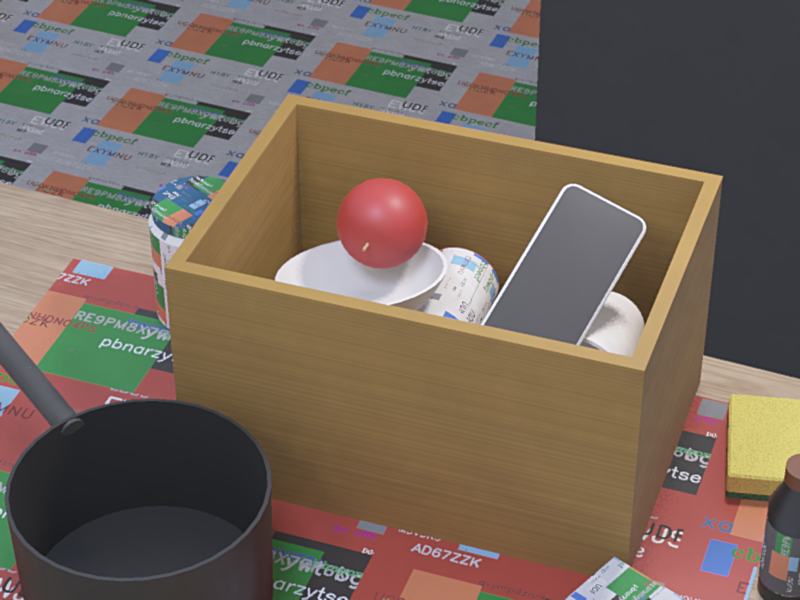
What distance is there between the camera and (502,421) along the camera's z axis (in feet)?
5.328

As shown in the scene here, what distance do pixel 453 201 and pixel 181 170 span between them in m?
2.005

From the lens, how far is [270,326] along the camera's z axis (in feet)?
5.402

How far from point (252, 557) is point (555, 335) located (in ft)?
0.974

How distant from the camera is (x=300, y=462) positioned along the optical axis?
1.725m

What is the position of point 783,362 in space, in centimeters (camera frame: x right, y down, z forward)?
(55.9, 9.1, 311.7)

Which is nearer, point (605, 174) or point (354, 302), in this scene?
point (354, 302)

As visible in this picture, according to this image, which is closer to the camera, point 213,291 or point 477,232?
point 213,291

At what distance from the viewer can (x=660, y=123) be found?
2.956m

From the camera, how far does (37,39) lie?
4137mm

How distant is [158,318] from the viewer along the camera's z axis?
195.0cm

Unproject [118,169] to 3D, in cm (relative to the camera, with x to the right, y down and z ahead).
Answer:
(-49.9, -23.1, 378.8)

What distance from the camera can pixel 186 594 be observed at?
1.552 meters

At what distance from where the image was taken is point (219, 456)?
1697 millimetres

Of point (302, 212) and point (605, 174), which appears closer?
point (605, 174)

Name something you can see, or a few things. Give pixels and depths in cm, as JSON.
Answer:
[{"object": "phone", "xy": [568, 268], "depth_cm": 169.8}]

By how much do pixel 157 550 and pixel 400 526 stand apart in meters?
0.196

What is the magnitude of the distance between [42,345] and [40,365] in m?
0.028
